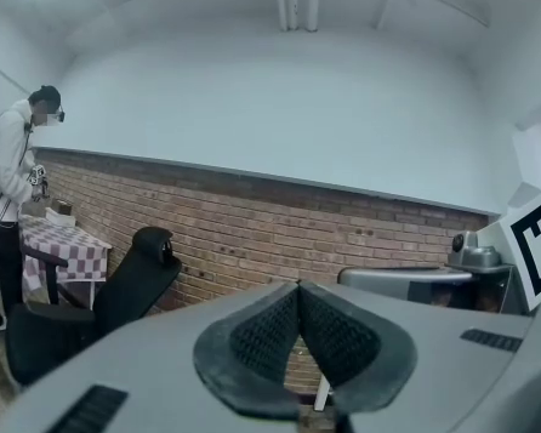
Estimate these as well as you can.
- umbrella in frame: No
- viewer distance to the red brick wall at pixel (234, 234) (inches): 44.1
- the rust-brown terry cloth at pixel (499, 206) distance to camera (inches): No rust-brown terry cloth in this image
